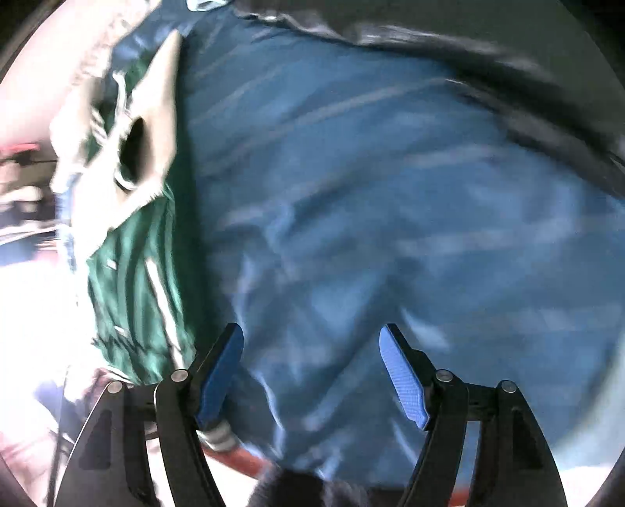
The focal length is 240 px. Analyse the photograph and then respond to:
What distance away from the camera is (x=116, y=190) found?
323 millimetres

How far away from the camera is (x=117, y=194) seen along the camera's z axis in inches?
12.81

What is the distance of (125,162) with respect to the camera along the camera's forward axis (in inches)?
11.76
